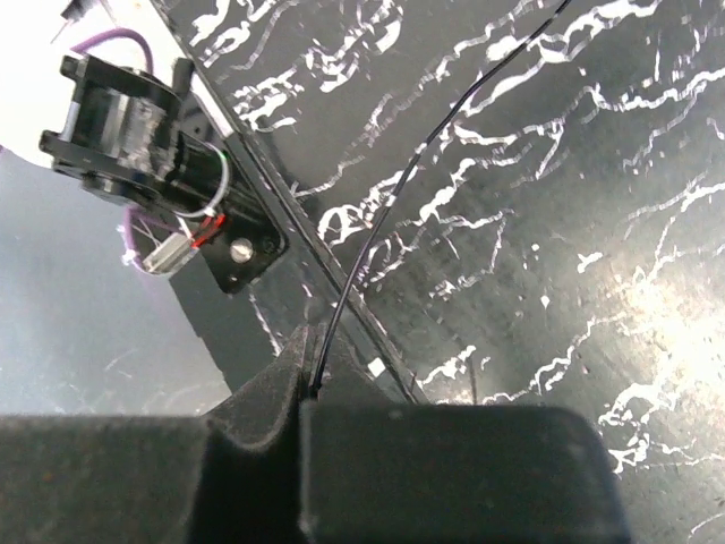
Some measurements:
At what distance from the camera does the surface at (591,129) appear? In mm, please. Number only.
316
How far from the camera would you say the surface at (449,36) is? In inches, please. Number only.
14.3
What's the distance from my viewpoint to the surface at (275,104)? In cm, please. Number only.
41.5
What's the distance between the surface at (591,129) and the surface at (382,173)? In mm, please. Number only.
141
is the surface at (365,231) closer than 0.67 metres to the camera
yes
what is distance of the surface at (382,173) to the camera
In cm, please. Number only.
36.6
